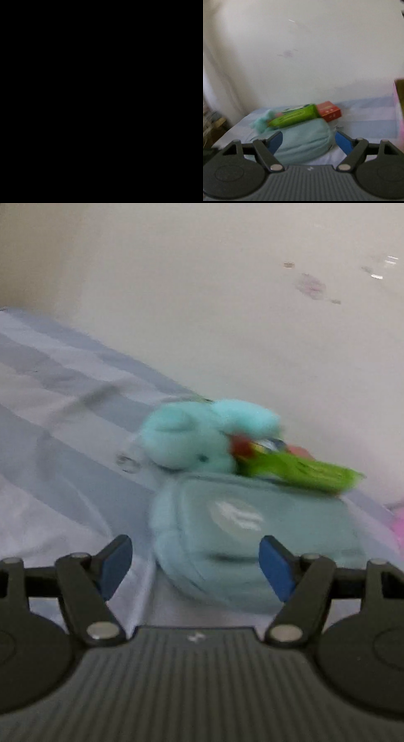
(1) Figure out whether the pouch near x=306, y=142 or the red box near x=329, y=111 is nearer the camera.
Solution: The pouch is closer to the camera.
(2) Can you see whether pixel x=219, y=101 or pixel x=338, y=41 is farther from the camera?
Solution: Pixel x=219, y=101 sits farther back.
(3) Is pixel x=374, y=41 less than 50 centimetres out from the lens?
Solution: yep
(4) Identify whichever of the green packet near x=295, y=117 and pixel x=271, y=22 lies farther from the camera.
Solution: Looks like pixel x=271, y=22.
